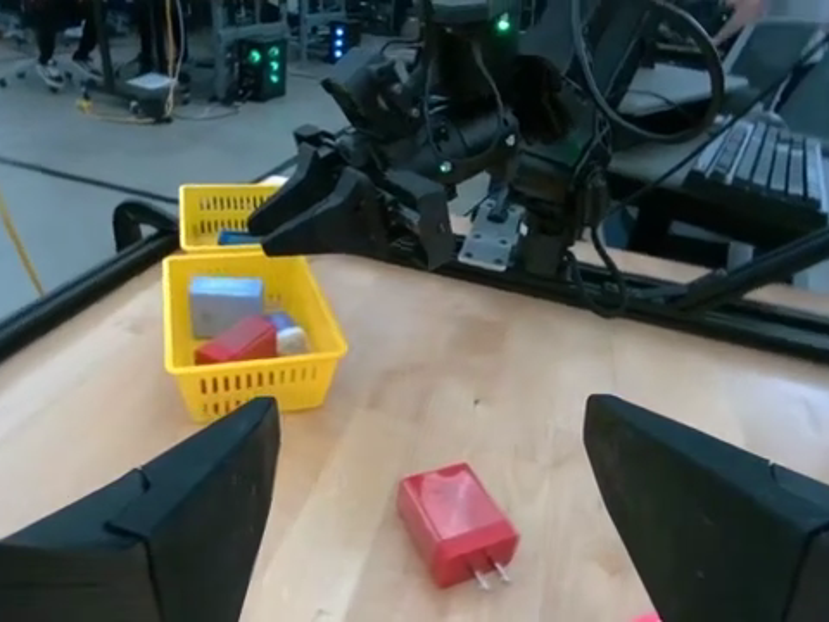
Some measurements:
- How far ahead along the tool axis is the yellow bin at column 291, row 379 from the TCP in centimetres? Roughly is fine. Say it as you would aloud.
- twenty-three centimetres
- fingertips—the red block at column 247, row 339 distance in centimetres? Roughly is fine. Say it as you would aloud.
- twenty-nine centimetres
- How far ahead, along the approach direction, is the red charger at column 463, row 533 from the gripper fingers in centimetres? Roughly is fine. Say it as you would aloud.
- fourteen centimetres
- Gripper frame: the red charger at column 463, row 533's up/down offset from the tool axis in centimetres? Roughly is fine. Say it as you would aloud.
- fifteen centimetres down
